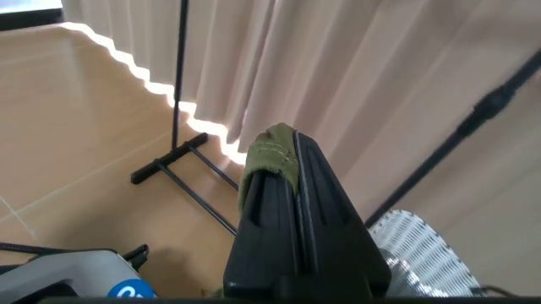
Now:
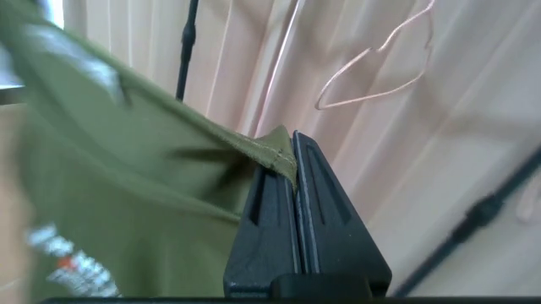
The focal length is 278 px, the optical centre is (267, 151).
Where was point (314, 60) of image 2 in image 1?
out of view
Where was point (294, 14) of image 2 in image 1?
out of view
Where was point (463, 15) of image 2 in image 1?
out of view
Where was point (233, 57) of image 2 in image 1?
out of view
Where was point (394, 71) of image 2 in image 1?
out of view
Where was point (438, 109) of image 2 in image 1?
[457, 12]
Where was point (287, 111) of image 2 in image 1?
[297, 24]
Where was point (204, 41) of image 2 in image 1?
out of view
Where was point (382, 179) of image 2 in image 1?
[391, 93]
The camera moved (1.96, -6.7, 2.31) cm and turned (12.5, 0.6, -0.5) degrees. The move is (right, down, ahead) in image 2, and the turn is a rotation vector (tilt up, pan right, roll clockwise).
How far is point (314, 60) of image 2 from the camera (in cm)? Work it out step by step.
Match in image 1: out of view, so can't triangulate
Depth ~ 74.8 cm
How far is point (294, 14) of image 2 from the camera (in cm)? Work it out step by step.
Match in image 1: out of view, so can't triangulate
Depth ~ 70.2 cm
